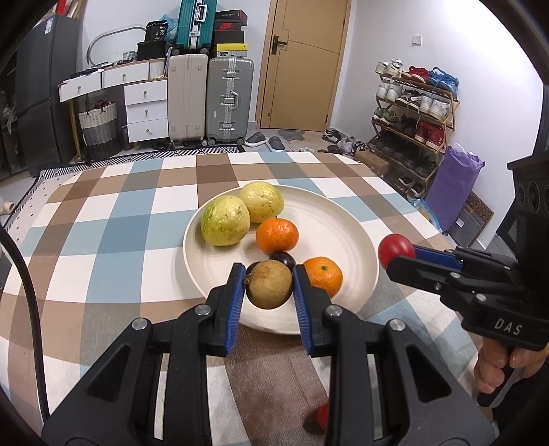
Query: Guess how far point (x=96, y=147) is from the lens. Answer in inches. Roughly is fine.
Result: 47 inches
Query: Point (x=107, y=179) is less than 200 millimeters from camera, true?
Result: no
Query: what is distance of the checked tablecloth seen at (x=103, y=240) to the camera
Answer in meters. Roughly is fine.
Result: 0.20 meters
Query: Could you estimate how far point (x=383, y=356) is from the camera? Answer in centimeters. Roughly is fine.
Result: 6 centimeters
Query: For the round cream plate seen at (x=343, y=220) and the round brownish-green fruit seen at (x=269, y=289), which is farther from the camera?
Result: the round cream plate
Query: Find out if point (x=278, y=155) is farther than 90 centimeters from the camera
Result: no
